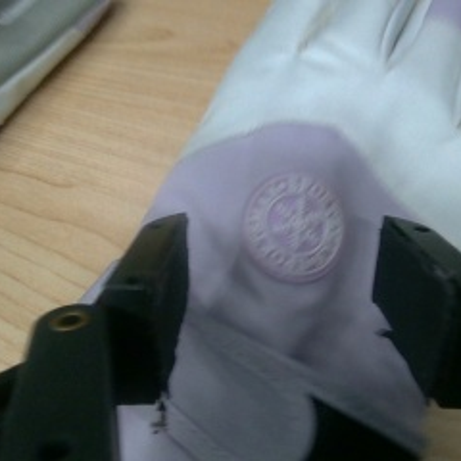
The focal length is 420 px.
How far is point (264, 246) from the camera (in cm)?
11.4
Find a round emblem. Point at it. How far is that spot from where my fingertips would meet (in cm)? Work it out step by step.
Where the fingertips would meet: pixel (274, 254), depth ≈ 11.2 cm
Round emblem: pixel (294, 225), depth ≈ 11.4 cm
Ahead = object depth − fingertip depth = 11.4 − 11.2 = 0.2 cm
Right of the fingertips ≈ 0.6 cm
Down from the fingertips ≈ -0.8 cm
Total distance = √(ahead² + right² + down²) = √(0.2² + 0.6² + (-0.8)²) = 1.0 cm
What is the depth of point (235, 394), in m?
0.09
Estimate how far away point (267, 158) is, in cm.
12.2
